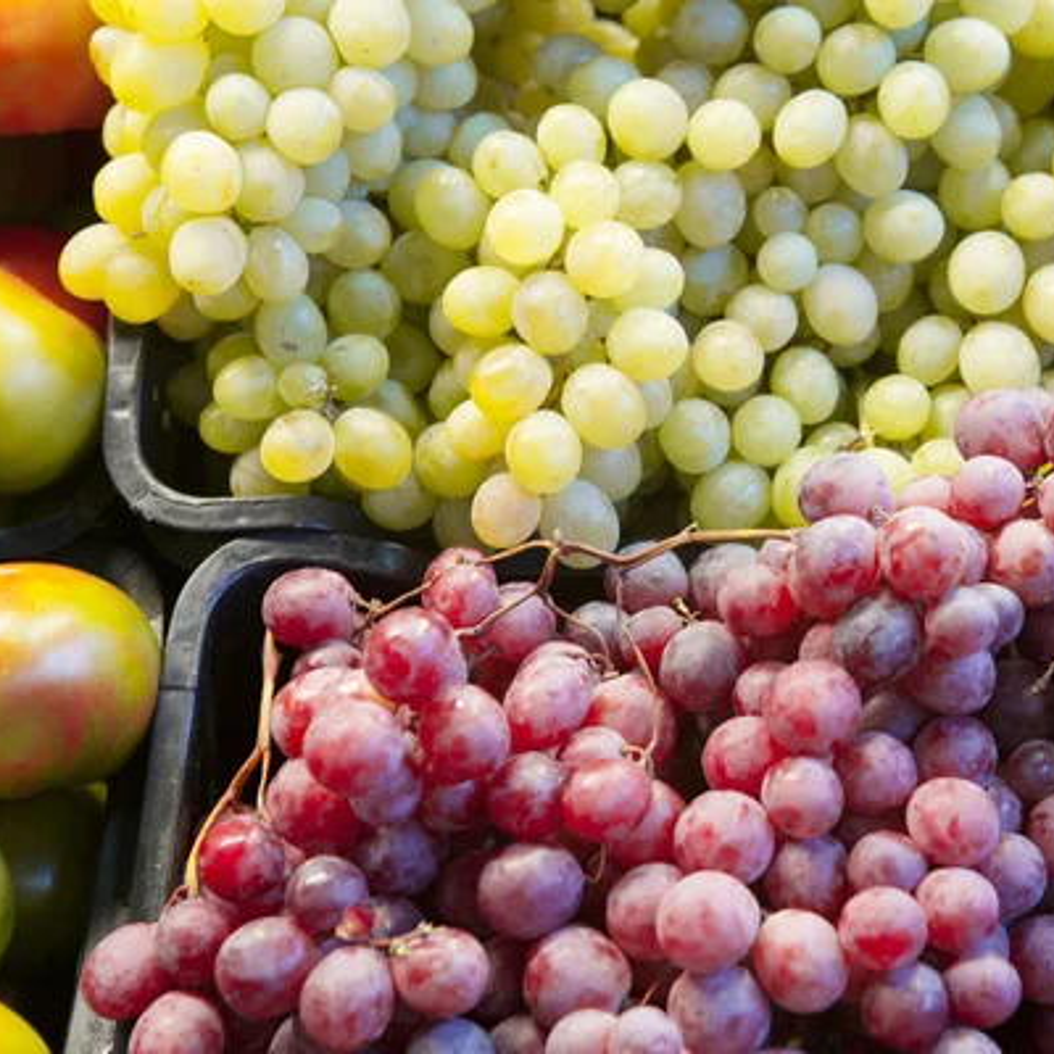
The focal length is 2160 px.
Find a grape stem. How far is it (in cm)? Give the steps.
Pixel: (596, 552)
Edge pixels: (370, 610), (791, 530)
Size in the image = sqrt((791 - 370)^2 + (610 - 530)^2) = 429 px
Real size ≈ 10.1 cm
Depth = focal length * real size / size in the image = 2160 * 10.1 / 429 = 50.9 cm
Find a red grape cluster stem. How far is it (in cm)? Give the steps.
Pixel: (243, 770)
Edge pixels: (191, 894), (272, 636)
Size in the image = sqrt((272 - 191)^2 + (894 - 636)^2) = 270 px
Real size ≈ 6.1 cm
Depth = focal length * real size / size in the image = 2160 * 6.1 / 270 = 48.8 cm
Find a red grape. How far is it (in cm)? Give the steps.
Pixel: (799, 963)
Edge pixels: (776, 913), (823, 1010)
Size in the image = sqrt((823 - 776)^2 + (1010 - 913)^2) = 108 px
Real size ≈ 2.2 cm
Depth = focal length * real size / size in the image = 2160 * 2.2 / 108 = 44.0 cm
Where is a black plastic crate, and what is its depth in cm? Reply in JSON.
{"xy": [191, 494], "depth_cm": 60.2}
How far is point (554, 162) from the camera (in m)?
0.560
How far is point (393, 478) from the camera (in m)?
0.551
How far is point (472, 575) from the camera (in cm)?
50.1
